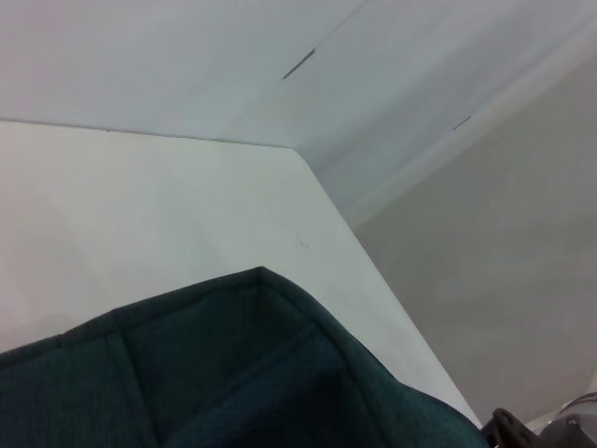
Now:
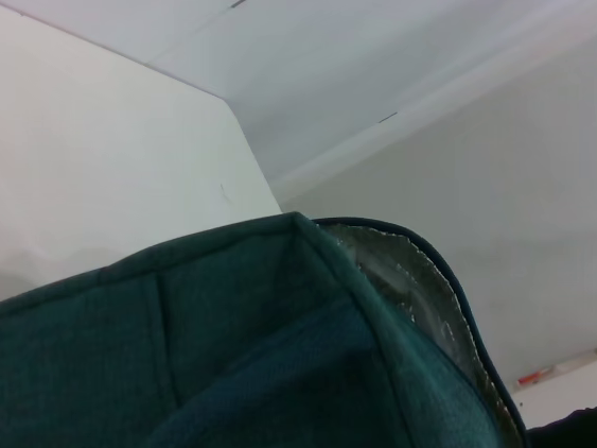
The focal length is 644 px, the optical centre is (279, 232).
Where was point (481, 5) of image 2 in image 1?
[530, 13]
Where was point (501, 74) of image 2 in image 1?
[573, 61]
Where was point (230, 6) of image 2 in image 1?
[281, 79]
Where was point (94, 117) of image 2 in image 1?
[178, 202]
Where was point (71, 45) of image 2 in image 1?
[151, 142]
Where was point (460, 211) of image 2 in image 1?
[554, 201]
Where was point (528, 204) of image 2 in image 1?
out of view
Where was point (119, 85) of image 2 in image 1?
[195, 166]
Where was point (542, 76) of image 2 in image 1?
out of view
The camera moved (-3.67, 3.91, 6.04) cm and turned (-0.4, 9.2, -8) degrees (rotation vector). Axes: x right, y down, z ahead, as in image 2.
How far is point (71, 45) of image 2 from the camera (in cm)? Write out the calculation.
Same point in image 1: (151, 142)
Lens distortion: small
Without the rotation = (151, 142) rotated by (0.4, -9.2, 8) degrees = (54, 108)
Shift in y = 108 - 45 = 63 px
Pixels from centre = 108 - 232 = -124 px
Depth = (focal length · move down - pixels from centre · move ahead) / shift = (644 · 3.91 - (-124) · 6.04) / 63 = (2518.04 - (-748.96)) / 63 = 3267 / 63 = 51.9 cm
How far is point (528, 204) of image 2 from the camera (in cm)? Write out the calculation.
Same point in image 1: out of view, so can't triangulate
Depth ≈ 148.5 cm
